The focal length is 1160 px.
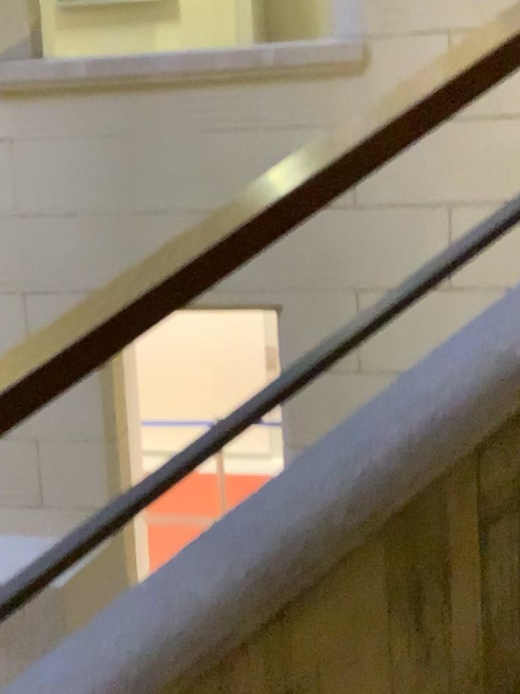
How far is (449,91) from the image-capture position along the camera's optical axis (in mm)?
1565

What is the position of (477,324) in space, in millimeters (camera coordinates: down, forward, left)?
(-36, 1798, -333)

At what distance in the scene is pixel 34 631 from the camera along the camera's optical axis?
161 centimetres

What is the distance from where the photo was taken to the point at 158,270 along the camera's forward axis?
55.7 inches

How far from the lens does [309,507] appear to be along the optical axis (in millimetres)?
1572

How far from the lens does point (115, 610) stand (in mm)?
1578

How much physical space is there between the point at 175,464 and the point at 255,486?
302 mm

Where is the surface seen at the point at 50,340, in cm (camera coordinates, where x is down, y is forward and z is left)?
(-1, 137, 25)

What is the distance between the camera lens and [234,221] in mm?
1453

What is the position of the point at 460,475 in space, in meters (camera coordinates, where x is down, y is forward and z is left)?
(0.17, 1.60, -0.27)

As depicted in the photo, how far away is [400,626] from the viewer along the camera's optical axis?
159 centimetres

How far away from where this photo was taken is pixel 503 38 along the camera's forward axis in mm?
1598

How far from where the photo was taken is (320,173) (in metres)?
1.47
